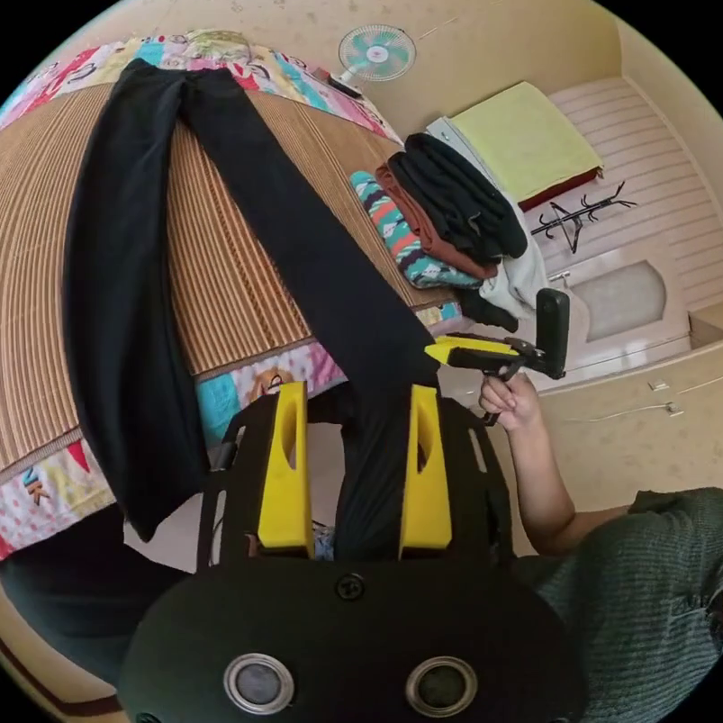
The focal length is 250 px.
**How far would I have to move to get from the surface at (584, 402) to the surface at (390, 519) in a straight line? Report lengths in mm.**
The segment joining the surface at (584, 402) and the surface at (390, 519) has a length of 1391mm.

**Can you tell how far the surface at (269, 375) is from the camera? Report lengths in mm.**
The surface at (269, 375) lies at roughly 299mm from the camera.

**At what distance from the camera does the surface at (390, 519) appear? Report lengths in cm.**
The distance from the camera to the surface at (390, 519) is 38.5cm.

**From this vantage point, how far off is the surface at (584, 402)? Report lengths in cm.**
The depth of the surface at (584, 402) is 108.5cm.

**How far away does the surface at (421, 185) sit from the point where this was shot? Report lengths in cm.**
The z-distance from the camera to the surface at (421, 185) is 50.4cm.

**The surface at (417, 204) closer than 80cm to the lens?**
yes

